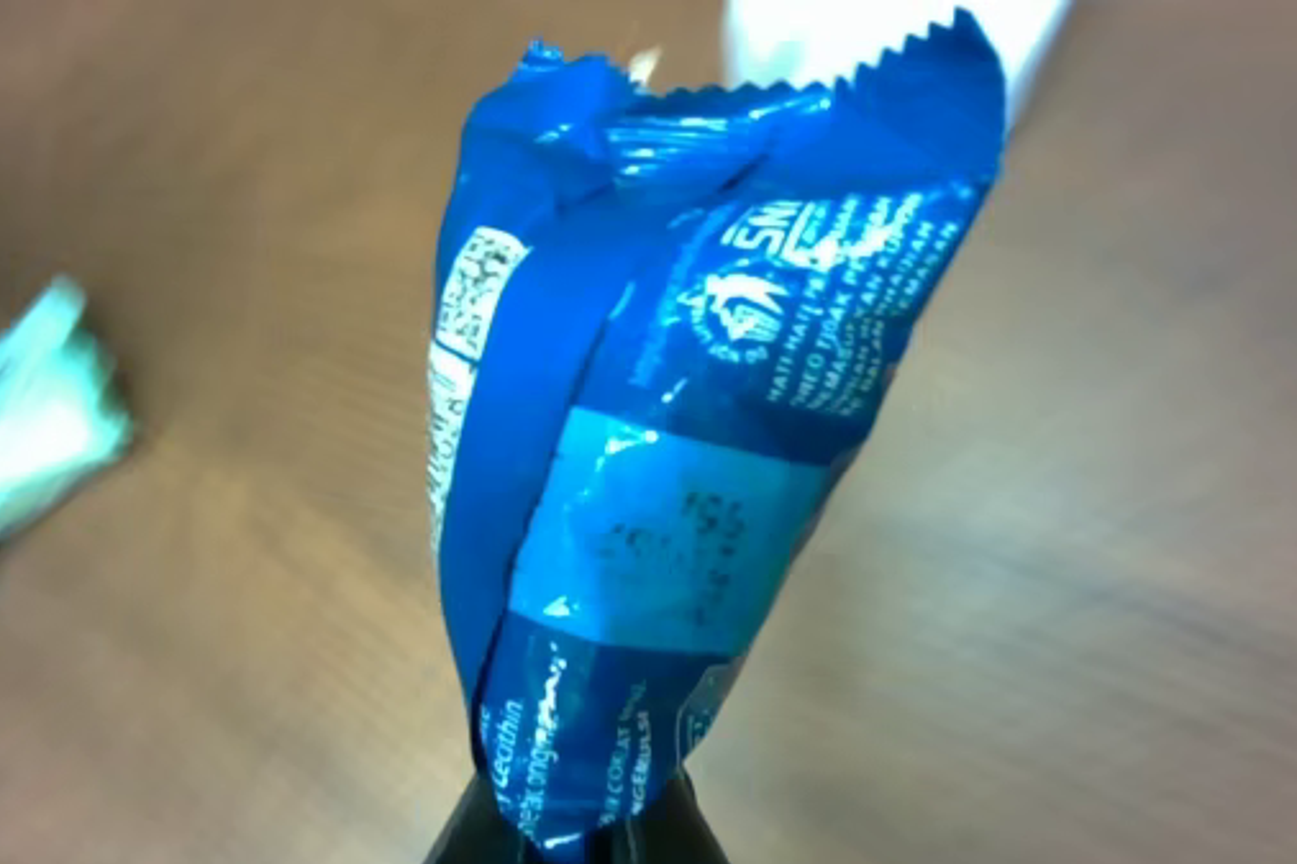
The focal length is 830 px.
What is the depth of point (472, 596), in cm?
6.8
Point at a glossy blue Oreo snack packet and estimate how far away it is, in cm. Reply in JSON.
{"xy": [701, 234], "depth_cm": 5.7}
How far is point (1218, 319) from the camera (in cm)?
24.2
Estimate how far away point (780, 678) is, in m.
0.26
